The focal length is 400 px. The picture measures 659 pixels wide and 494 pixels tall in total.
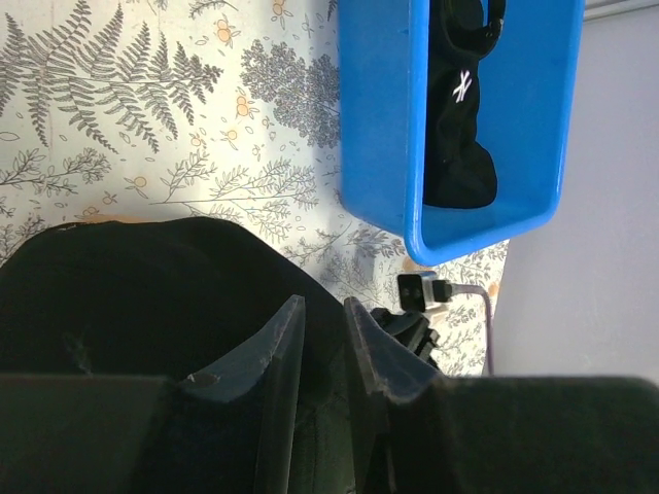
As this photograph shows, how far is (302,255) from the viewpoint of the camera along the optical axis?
1.403 ft

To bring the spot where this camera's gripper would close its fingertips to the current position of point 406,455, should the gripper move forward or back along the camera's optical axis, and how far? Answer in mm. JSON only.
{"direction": "back", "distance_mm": 101}

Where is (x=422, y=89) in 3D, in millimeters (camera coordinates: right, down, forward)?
(70, -127, 308)

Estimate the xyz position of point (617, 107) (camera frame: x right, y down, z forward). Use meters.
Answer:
(0.468, -0.239, 0.649)

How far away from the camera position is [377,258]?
50.6 centimetres

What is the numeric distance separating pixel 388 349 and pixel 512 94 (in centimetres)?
53.2

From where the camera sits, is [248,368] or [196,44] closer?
[248,368]

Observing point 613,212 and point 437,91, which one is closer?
point 437,91

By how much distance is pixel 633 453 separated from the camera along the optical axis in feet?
0.100

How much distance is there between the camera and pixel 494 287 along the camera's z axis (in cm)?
73.3

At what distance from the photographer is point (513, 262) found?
773mm

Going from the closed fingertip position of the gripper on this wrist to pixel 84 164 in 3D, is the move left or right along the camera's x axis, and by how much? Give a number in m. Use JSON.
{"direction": "left", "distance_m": 0.172}

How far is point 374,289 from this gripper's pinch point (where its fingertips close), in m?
0.372

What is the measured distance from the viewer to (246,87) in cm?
34.9

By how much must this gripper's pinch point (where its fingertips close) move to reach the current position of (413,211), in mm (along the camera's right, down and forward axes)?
(72, -53, 186)

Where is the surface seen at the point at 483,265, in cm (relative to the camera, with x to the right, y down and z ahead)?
(26.2, 2.1, 68.9)

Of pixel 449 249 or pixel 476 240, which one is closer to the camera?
pixel 449 249

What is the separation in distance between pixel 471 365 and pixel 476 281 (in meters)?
0.166

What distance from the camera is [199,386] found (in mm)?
69

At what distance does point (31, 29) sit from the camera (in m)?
0.250

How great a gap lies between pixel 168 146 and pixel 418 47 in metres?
0.208

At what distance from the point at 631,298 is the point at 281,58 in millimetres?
644

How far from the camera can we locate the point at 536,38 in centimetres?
48.6

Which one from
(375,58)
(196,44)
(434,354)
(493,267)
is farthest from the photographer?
(493,267)

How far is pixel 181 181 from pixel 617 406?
1.112 feet

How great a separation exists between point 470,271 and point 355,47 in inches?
16.43

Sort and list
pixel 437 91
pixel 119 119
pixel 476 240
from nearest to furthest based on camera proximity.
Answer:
pixel 119 119 < pixel 476 240 < pixel 437 91
